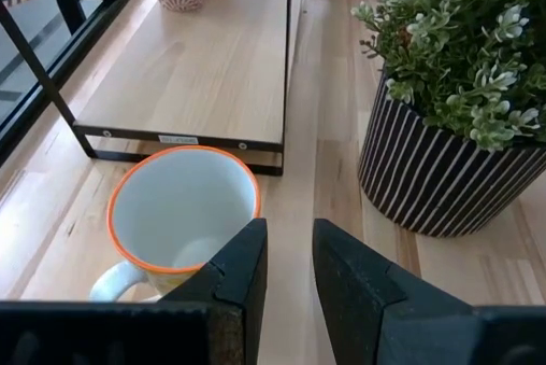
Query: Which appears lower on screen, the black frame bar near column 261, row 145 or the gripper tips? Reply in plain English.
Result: In the image, the gripper tips appear lower than the black frame bar near column 261, row 145.
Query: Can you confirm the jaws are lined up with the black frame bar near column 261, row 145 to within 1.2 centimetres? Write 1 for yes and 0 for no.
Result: 0
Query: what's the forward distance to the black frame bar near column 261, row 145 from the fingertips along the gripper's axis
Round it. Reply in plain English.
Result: Measured along the approach axis, the fingertips are short of the black frame bar near column 261, row 145 by 20 centimetres.
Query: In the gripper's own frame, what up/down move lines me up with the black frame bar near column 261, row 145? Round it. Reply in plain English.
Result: The up/down offset of the black frame bar near column 261, row 145 from the tool axis, in the gripper's frame, is 3 centimetres down.
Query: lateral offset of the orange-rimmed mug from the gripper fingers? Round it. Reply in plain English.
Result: I need to move sideways to line up with the orange-rimmed mug, and the move is 6 centimetres left.
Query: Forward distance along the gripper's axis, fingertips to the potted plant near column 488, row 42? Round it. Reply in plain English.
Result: Along the gripper's pointing direction, the potted plant near column 488, row 42 lies ahead of the fingertips by 10 centimetres.
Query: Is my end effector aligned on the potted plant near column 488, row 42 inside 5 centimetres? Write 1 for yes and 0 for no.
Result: 0
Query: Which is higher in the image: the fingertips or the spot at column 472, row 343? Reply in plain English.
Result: In the image, the fingertips appear higher than the spot at column 472, row 343.
